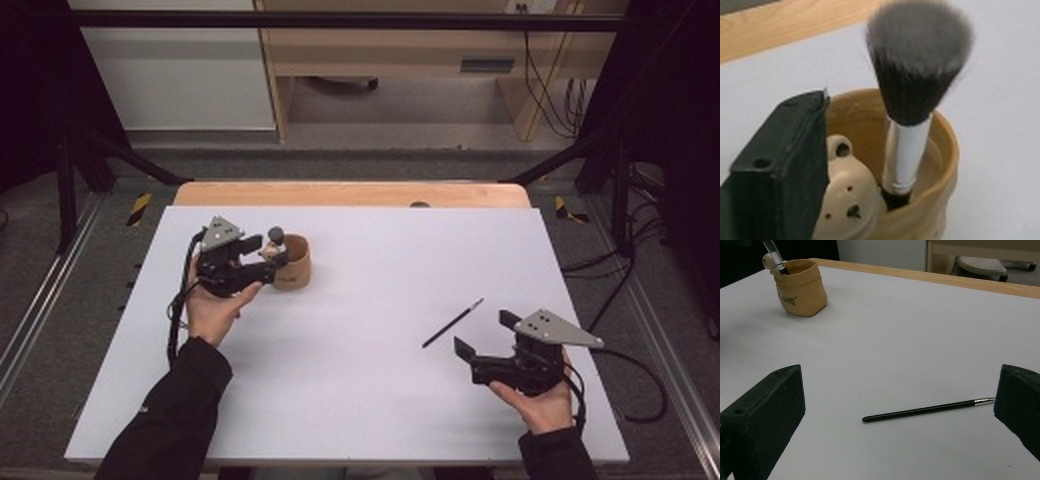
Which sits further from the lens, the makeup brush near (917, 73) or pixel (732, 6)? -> pixel (732, 6)
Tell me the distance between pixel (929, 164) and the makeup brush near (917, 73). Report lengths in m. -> roughly 0.113 metres
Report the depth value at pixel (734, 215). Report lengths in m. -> roughly 0.070 metres
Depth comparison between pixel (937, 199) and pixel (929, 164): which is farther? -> pixel (929, 164)
